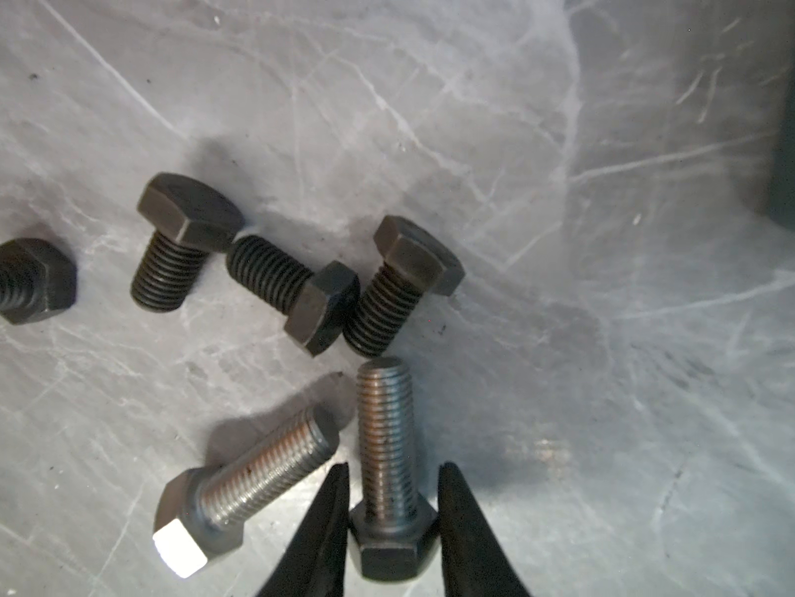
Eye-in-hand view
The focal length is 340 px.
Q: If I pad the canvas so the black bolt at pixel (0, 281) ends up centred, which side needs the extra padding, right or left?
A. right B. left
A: B. left
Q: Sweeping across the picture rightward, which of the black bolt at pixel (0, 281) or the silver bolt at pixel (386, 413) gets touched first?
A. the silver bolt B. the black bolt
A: B. the black bolt
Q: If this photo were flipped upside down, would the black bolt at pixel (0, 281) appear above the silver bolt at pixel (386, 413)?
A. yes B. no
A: B. no
